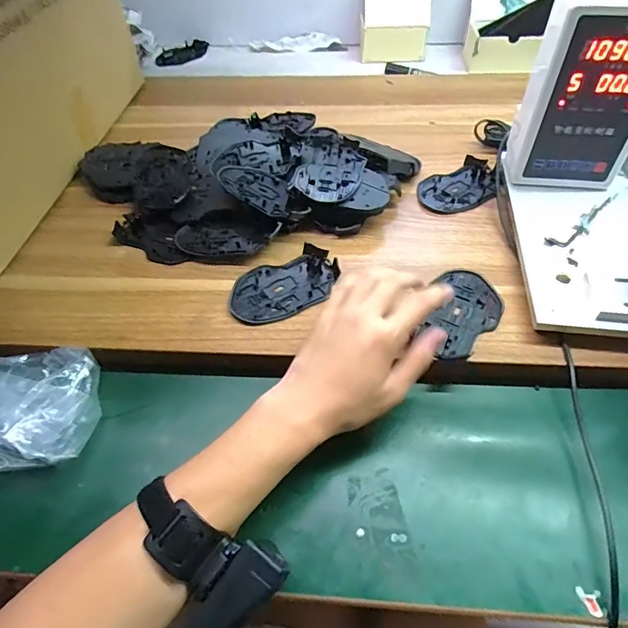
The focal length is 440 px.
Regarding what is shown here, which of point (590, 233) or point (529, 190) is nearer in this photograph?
point (590, 233)

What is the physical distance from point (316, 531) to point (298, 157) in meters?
0.419

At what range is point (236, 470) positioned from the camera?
30.0 cm

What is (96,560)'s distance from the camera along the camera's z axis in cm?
27.5

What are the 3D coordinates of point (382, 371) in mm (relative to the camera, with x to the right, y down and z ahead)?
(52, 43, 329)

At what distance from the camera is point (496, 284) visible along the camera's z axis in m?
0.444

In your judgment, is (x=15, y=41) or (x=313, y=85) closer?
(x=15, y=41)

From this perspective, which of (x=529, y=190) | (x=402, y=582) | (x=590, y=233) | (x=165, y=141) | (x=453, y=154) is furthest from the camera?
(x=165, y=141)

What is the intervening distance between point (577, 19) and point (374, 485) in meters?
0.438

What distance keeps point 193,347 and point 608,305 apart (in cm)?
37.3

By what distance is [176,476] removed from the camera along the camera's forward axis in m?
0.308

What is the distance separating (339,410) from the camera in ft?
1.057

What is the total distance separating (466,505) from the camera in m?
0.339

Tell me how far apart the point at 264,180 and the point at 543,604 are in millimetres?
470

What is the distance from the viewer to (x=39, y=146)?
56.8 cm

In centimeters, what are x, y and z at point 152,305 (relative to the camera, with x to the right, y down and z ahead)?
(-16.2, -0.9, 43.9)

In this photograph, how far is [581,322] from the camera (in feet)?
1.238

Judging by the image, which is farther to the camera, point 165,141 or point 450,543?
point 165,141

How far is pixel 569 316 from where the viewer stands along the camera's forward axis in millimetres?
381

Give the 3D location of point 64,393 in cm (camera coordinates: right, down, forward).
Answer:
(-21.0, 6.7, 36.7)

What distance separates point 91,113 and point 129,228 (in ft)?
0.926

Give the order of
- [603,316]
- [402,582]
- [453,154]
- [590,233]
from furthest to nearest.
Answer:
[453,154] → [590,233] → [603,316] → [402,582]
